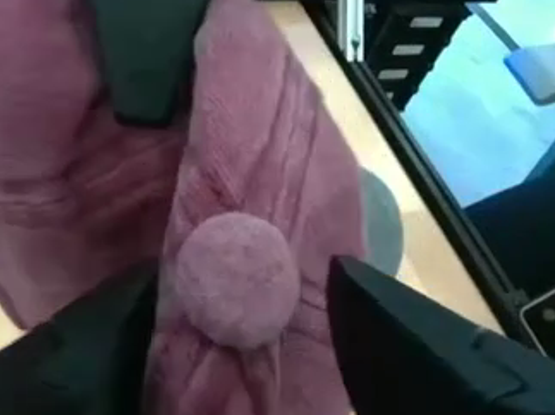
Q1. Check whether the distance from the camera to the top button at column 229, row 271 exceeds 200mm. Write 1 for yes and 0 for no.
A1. 0

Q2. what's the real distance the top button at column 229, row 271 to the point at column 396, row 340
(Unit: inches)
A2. Just about 1.1in.

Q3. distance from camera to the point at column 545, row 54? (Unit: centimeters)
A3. Roughly 84.3cm.

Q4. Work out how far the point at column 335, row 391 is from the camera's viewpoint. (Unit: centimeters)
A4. The point at column 335, row 391 sits about 10.8cm away.

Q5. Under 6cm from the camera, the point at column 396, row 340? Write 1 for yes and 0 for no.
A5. 0

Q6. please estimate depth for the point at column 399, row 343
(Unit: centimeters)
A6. Close to 7.7cm.

